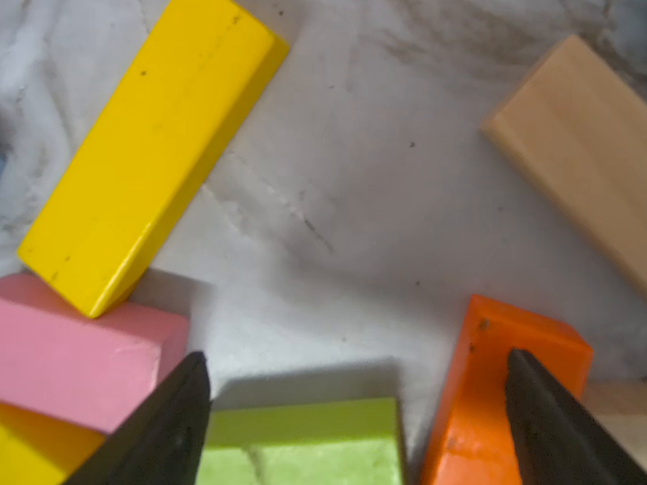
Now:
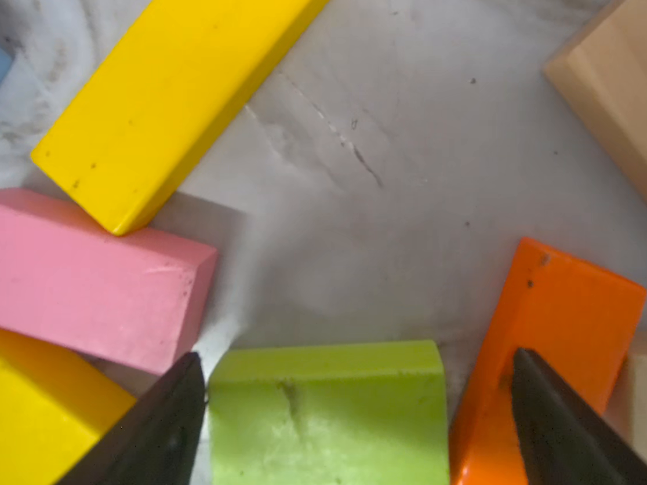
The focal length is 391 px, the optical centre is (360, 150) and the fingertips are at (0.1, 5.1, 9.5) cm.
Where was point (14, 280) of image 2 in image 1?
[12, 362]
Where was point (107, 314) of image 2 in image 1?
[89, 389]
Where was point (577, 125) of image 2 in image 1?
[520, 179]
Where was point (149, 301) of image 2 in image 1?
[123, 376]
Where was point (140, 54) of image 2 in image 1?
[99, 156]
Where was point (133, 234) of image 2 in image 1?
[107, 315]
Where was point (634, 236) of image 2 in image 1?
[589, 287]
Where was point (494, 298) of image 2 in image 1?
[448, 356]
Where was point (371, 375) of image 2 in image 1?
[327, 439]
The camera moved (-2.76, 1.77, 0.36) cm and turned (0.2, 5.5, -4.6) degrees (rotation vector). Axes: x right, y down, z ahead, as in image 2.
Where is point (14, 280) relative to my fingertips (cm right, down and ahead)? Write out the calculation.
In image 1: (12, 362)
Lens distortion: small
With the camera's turn undone = (12, 362) rotated by (-0.2, -5.5, 4.6) degrees = (-81, 352)
Shift in x = -81 - 14 = -95 px
Pixels from centre = -81 - 360 = -441 px
Depth = (focal length × move right - pixels from centre × move ahead) / shift = (391 × (-2.76) - (-441) × 0.36) / (-95) = (-1079.16 - (-158.76)) / (-95) = -920.4 / (-95) = 9.7 cm
Right of the camera ≈ -8.6 cm
Down from the camera ≈ 3.0 cm
From the fingertips = (right, down, depth) - fingertips = (-8.6, 3.0, 9.7) - (0.1, 5.1, 9.5) = (-8.7, -2.1, 0.2) cm
Is that point where the fingertips would close? no
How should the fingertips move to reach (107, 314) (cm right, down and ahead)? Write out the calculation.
In image 1: (89, 389)
Lens distortion: small
With the camera's turn undone = (89, 389) rotated by (-0.2, -5.5, 4.6) degrees = (8, 384)
Shift in x = 8 - 107 = -99 px
Pixels from centre = 8 - 360 = -352 px
Depth = (focal length × move right - pixels from centre × move ahead) / shift = (391 × (-2.76) - (-352) × 0.36) / (-99) = (-1079.16 - (-126.72)) / (-99) = -952.44 / (-99) = 9.6 cm
Right of the camera ≈ -6.2 cm
Down from the camera ≈ 3.8 cm
From the fingertips = (right, down, depth) - fingertips = (-6.2, 3.8, 9.6) - (0.1, 5.1, 9.5) = (-6.3, -1.3, 0.1) cm
Is that point where the fingertips would close? no
